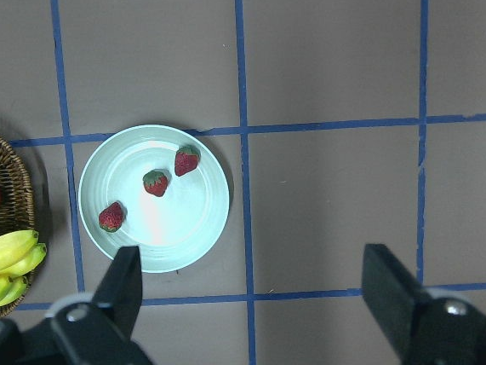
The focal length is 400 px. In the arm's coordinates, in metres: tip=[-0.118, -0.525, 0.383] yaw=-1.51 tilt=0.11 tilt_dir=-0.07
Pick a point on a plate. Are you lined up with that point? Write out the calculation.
Plate: pixel (186, 234)
Spot straight below the gripper: (234, 159)
Error right in the picture ≈ -0.067 m
Error up in the picture ≈ -0.101 m
Picture right, in the arm's axes = (cos(yaw), sin(yaw)) = (cos(-1.51), sin(-1.51)) = (0.061, -0.998)
Picture up, in the arm's axes = (-sin(yaw), cos(yaw)) = (0.998, 0.061)
Move = error right · picture right + error up · picture up = -0.067 · (0.061, -0.998) + (-0.101) · (0.998, 0.061) = (-0.105, 0.061) m
Goal = tip + move = (-0.118, -0.525) + (-0.105, 0.061) = (-0.223, -0.464) m
Distance to move = √((-0.105)² + 0.061²) = 0.121 m
Lined up (within 0.02 m)? 0.121 ≥ 0.02, so no
